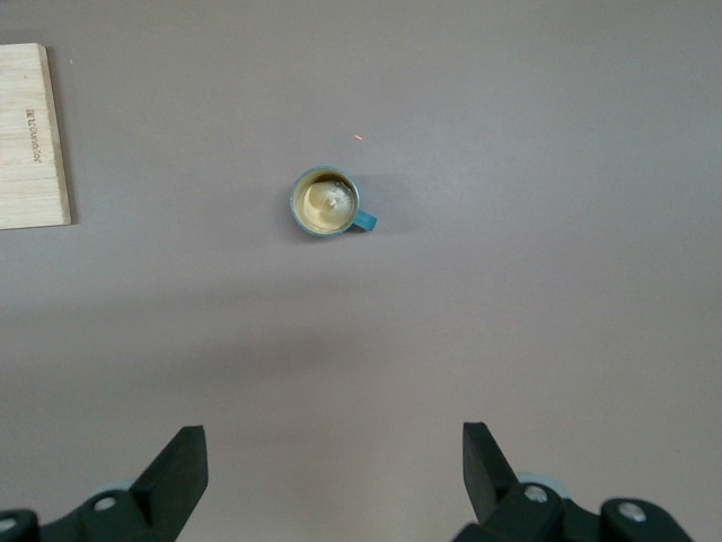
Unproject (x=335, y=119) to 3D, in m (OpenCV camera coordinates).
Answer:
(-0.039, -0.211, 0.599)

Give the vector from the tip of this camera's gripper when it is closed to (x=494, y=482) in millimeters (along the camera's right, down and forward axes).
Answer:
(45, -5, -50)

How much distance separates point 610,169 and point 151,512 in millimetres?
667

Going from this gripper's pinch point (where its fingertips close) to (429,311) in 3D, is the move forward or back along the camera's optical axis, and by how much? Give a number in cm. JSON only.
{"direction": "forward", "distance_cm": 46.5}

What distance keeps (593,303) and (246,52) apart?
1.972 ft

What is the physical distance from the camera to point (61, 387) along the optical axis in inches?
25.34

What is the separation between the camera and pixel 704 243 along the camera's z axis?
0.62m

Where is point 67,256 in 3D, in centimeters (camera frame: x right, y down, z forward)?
(-42.6, -2.3, 62.1)

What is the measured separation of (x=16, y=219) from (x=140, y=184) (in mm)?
177

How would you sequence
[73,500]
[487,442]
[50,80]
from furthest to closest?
1. [73,500]
2. [50,80]
3. [487,442]

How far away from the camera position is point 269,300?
628 millimetres

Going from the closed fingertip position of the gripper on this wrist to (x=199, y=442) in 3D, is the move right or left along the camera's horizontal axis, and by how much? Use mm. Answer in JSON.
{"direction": "left", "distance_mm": 46}

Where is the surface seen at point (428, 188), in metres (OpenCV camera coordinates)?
(0.090, -0.118, 0.610)

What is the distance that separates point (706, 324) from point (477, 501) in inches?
26.96

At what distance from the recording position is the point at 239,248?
2.033 feet

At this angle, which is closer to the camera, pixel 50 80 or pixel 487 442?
pixel 487 442

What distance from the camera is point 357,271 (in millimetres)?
623

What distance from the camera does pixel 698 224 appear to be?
61.4 cm

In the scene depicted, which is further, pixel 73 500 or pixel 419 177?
pixel 73 500

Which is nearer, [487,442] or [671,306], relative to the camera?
[487,442]

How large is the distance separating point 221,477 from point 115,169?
18.74 inches

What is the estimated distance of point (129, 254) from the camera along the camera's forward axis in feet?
2.04

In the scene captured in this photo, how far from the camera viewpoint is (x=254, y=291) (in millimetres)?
627

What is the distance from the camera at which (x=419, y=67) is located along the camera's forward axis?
59.1cm

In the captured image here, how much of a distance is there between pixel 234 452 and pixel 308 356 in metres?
0.19

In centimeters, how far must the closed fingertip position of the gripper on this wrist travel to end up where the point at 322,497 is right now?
57.6

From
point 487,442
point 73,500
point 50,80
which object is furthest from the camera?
point 73,500
